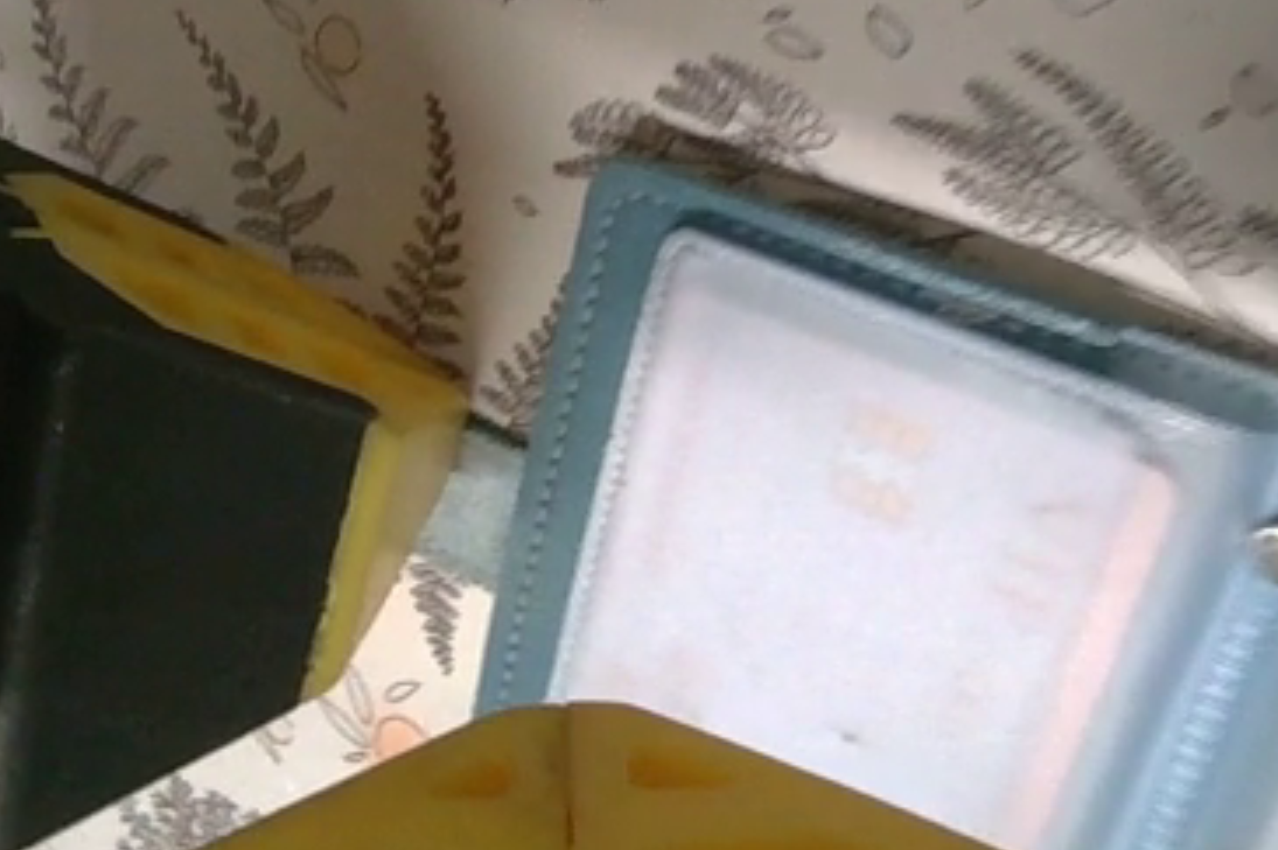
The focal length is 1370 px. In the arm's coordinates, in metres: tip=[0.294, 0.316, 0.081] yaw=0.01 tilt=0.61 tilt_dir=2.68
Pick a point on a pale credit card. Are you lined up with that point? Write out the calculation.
Pale credit card: pixel (891, 512)
Spot straight below the gripper: (851, 503)
Offset right in the image: about 0.004 m
Offset up in the image: about 0.000 m
Image right, in the arm's axes = (cos(yaw), sin(yaw)) = (cos(0.01), sin(0.01)) = (1.000, 0.010)
Image up, in the arm's axes = (-sin(yaw), cos(yaw)) = (-0.010, 1.000)
Move = offset right * image right + offset up * image up = 0.004 * (1.000, 0.010) + 0.000 * (-0.010, 1.000) = (0.004, 0.000) m
Goal = tip + move = (0.294, 0.316) + (0.004, 0.000) = (0.298, 0.316) m
Length of the move = sqrt(0.004^2 + 0.000^2) = 0.004 m
Lined up (within 0.02 m)? 0.004 < 0.02, so yes
